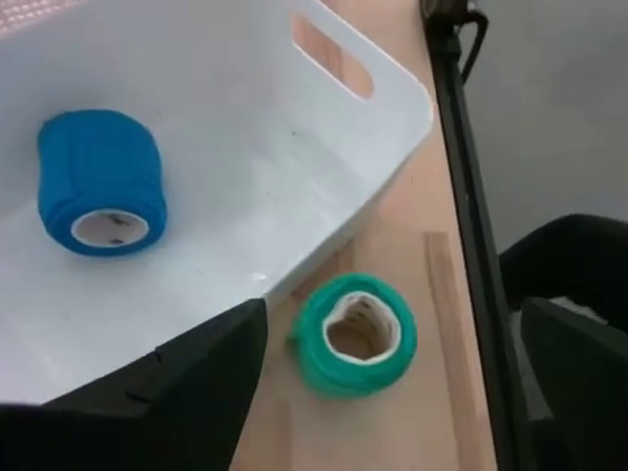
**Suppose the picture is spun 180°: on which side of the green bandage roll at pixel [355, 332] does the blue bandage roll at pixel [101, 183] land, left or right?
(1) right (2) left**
1

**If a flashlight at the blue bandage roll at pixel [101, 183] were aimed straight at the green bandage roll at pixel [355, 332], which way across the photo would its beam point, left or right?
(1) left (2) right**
2

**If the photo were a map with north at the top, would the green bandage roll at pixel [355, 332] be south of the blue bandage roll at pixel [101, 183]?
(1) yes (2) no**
1

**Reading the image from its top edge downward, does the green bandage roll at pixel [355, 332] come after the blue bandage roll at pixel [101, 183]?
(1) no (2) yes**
2

